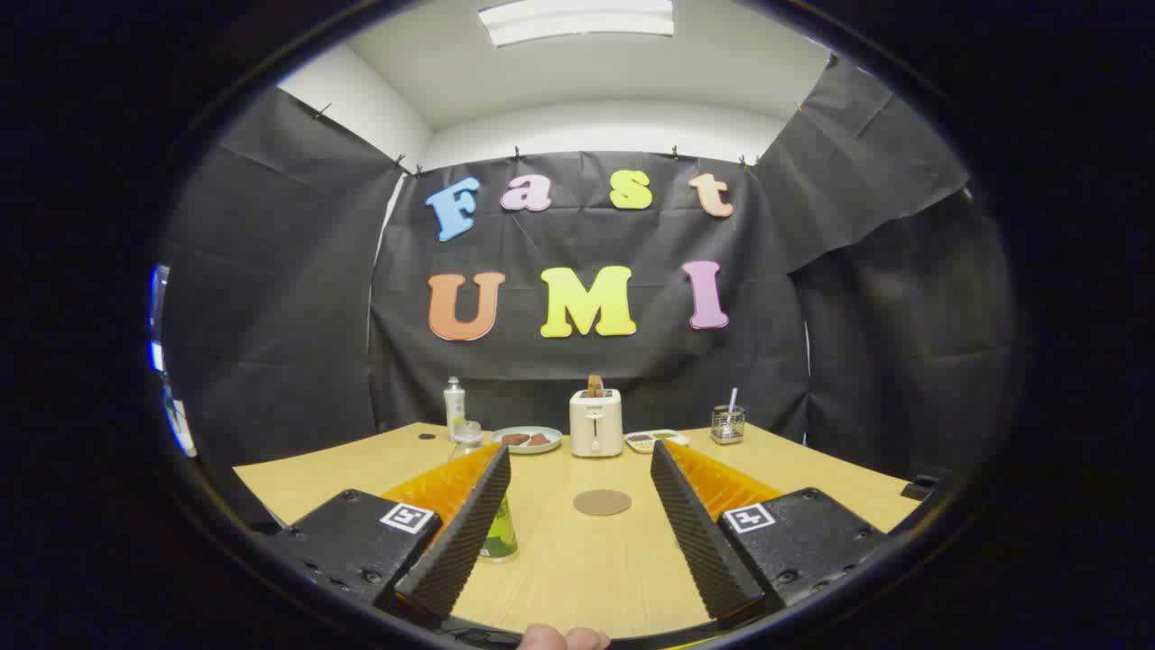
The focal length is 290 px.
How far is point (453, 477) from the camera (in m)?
0.100
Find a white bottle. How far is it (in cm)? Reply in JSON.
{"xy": [454, 405], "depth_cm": 71.0}
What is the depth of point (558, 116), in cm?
125.8
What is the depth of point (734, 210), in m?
1.057
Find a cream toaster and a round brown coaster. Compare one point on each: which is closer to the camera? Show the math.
Cream toaster: pixel (595, 422), depth ≈ 63.1 cm
Round brown coaster: pixel (603, 502), depth ≈ 39.5 cm
Compare the depths: 39.5 < 63.1
Closer to the camera: round brown coaster
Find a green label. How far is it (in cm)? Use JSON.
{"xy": [499, 534], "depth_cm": 21.8}
